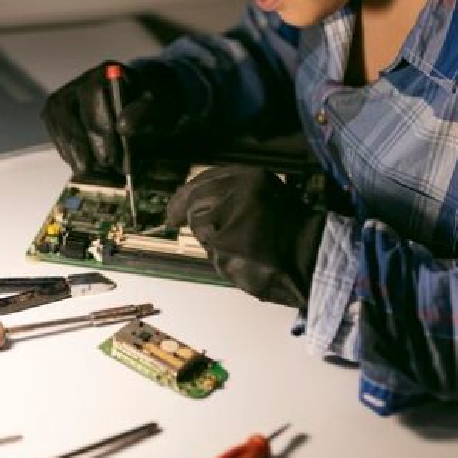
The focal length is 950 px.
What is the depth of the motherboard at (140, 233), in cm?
112.1
